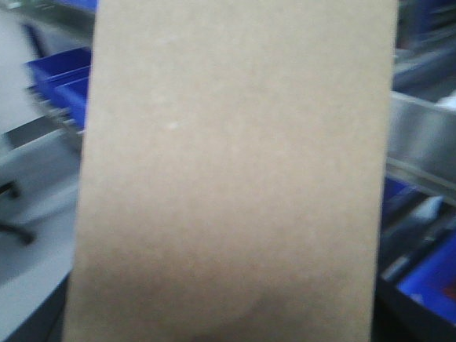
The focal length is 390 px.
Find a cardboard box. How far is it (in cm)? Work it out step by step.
Position in the image: (232, 188)
Edges: (80, 175), (380, 201)
Size in pixels = √((380 − 80)² + (201 − 175)²) = 301 px
True size ≈ 6.1 cm
Depth = focal length × true size / size in pixels = 390 × 6.1 / 301 = 7.9 cm
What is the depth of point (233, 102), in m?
0.08
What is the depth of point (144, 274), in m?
0.08
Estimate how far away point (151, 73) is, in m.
0.08
